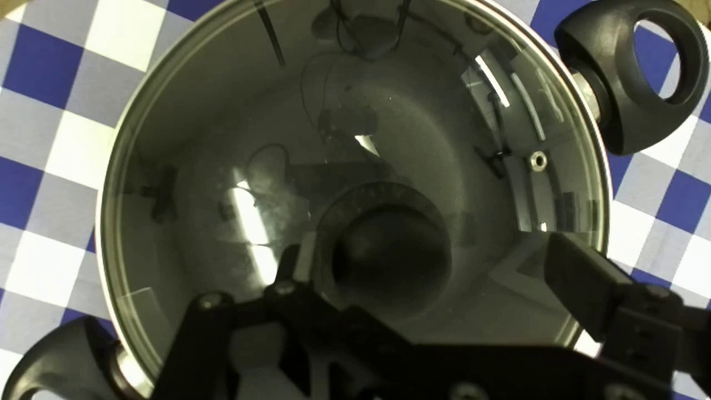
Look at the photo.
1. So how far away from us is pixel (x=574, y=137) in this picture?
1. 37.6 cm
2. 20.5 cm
2
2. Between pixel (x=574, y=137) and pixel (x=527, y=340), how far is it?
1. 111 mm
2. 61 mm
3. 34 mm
1
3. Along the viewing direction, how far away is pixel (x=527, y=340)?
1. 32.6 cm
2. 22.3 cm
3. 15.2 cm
2
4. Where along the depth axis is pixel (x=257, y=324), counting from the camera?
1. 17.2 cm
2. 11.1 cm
2
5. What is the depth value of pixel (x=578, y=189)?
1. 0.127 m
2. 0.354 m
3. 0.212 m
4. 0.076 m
3
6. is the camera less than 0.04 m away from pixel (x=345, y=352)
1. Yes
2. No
2
